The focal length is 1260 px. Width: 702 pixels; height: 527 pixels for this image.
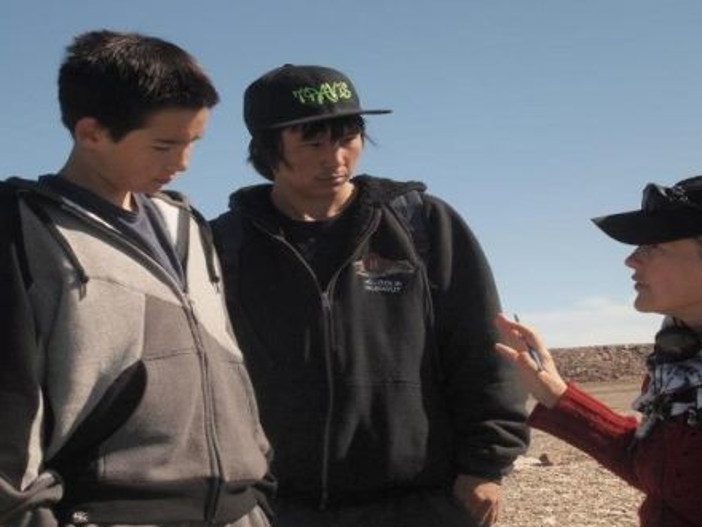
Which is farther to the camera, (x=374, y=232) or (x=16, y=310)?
(x=374, y=232)

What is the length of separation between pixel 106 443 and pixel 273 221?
1130mm

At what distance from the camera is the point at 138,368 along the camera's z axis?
242cm

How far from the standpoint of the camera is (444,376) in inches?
133

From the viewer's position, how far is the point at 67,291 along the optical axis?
2.39m

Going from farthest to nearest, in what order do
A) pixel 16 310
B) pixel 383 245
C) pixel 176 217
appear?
pixel 383 245 → pixel 176 217 → pixel 16 310

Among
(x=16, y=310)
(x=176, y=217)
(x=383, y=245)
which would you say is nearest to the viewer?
(x=16, y=310)

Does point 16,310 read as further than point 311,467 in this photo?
No

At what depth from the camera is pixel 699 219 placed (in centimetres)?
279

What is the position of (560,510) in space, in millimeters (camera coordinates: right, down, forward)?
(1395, 1639, 8408)

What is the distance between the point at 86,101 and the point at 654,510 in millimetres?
1516

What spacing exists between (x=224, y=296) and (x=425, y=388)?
23.7 inches

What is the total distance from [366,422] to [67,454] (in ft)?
3.29

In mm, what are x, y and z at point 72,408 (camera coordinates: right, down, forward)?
(-521, 270, 2360)

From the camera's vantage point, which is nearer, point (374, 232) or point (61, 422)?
point (61, 422)

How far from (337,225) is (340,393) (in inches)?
18.8

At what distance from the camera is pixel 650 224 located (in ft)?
9.38

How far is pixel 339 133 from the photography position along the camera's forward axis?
11.2 ft

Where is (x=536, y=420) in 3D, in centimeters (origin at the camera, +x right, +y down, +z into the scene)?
(46, 39, 312)

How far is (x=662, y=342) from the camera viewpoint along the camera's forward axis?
9.41 feet

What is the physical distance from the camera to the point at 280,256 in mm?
3360

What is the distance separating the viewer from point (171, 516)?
2453 millimetres

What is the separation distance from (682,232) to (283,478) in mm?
1201
